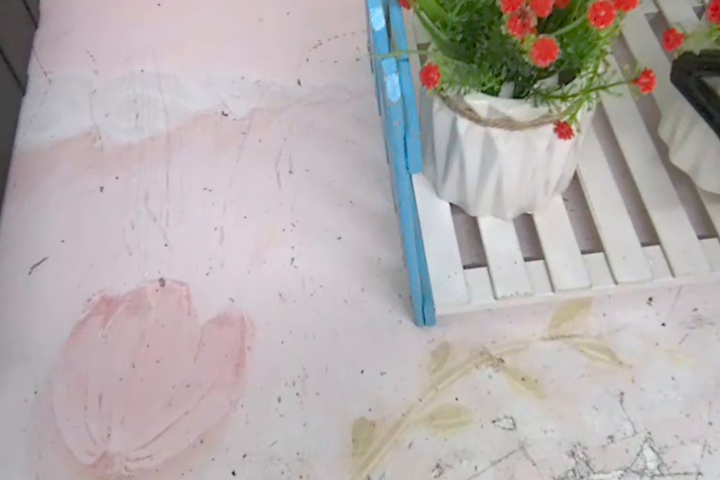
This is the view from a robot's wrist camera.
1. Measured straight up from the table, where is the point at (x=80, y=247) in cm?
It's 0.0 centimeters up.
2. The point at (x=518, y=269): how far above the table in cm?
It's 1.9 centimeters up.
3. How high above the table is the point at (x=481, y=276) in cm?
It's 1.7 centimeters up.
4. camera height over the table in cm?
It's 32.9 centimeters up.
